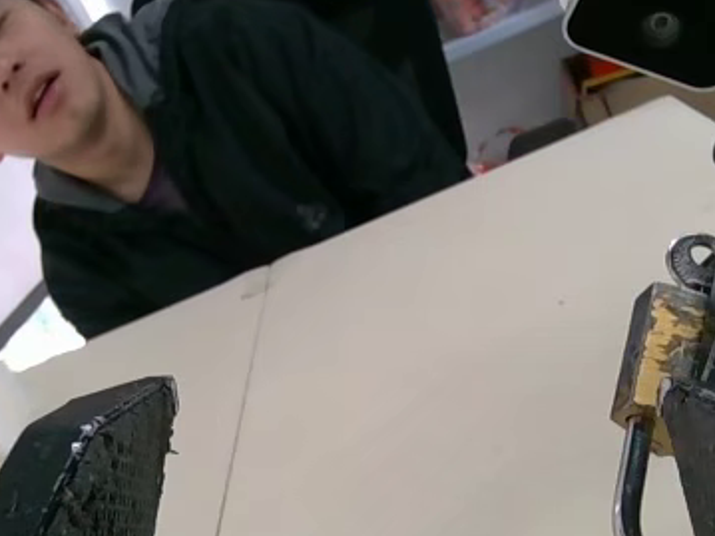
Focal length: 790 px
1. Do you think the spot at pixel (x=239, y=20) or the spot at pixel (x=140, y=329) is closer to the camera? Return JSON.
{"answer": "spot at pixel (x=140, y=329)"}
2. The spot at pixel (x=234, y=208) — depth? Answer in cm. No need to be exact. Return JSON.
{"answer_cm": 89}
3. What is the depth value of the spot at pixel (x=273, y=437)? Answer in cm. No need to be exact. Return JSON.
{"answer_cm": 46}
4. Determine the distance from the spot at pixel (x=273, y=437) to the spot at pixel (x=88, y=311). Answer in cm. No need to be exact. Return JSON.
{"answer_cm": 50}
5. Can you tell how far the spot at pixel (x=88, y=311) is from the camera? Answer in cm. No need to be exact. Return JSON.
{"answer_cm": 89}
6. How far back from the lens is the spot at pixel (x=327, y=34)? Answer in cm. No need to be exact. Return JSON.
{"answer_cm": 91}
